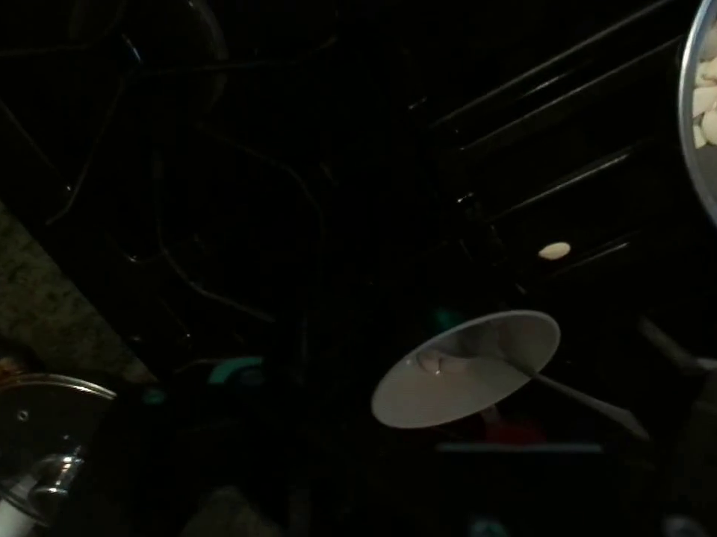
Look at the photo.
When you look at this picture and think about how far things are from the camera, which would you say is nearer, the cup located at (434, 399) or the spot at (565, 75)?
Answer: the spot at (565, 75)
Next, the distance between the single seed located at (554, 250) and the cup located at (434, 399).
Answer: 12.7 cm
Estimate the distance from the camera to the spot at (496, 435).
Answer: 42.1 cm
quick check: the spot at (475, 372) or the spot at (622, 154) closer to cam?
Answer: the spot at (622, 154)
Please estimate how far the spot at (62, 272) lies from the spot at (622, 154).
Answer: 37.7 cm
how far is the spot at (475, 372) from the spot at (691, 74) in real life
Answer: 21.1 cm
